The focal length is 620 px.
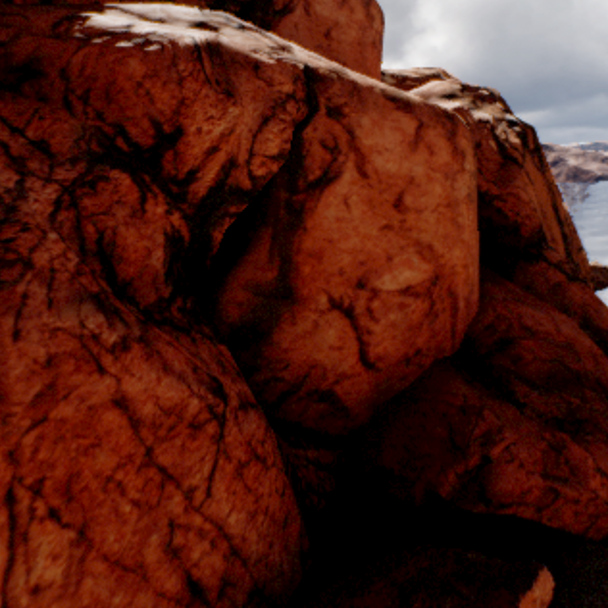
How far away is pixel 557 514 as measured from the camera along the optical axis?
54.4 feet

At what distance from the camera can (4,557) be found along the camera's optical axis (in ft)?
32.6

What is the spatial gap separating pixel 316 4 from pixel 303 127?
16.7 meters

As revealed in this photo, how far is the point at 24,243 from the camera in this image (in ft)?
36.8

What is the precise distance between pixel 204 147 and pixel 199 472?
23.5ft

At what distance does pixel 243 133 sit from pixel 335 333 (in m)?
6.62

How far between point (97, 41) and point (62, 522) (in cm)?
1035

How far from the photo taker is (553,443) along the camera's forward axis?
1792 cm

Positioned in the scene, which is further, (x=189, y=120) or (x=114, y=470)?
(x=189, y=120)

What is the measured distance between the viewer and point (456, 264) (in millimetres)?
20726

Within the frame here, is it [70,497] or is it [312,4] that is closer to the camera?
[70,497]

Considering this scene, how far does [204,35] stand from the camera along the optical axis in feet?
50.7

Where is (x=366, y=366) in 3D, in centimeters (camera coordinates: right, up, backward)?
(188, -169, -1929)

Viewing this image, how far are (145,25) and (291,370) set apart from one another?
34.0 ft

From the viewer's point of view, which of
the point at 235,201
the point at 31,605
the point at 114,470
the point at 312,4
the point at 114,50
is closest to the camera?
the point at 31,605

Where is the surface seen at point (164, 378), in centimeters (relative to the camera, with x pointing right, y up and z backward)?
(-268, -130, -1240)

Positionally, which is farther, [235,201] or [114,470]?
[235,201]

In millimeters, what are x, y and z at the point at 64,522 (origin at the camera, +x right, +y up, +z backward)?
(-3785, -3298, -10670)

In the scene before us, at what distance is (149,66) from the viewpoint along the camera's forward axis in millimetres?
13728

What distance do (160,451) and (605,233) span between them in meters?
70.1

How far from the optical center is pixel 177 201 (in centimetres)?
1459

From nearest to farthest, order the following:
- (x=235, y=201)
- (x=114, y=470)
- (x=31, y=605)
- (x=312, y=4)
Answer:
(x=31, y=605) < (x=114, y=470) < (x=235, y=201) < (x=312, y=4)

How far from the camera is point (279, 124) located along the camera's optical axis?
16429 mm
